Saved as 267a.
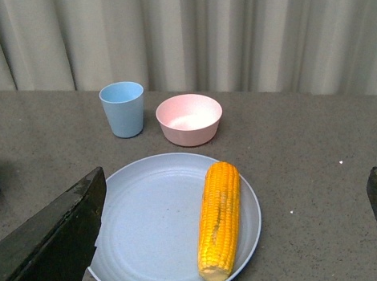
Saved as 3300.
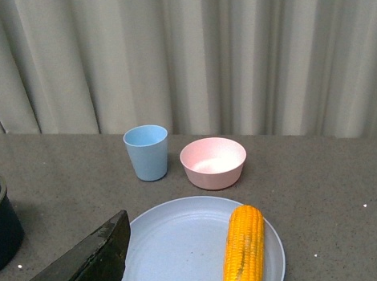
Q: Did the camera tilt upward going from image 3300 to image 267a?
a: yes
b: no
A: b
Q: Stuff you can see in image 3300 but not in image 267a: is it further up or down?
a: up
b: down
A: a
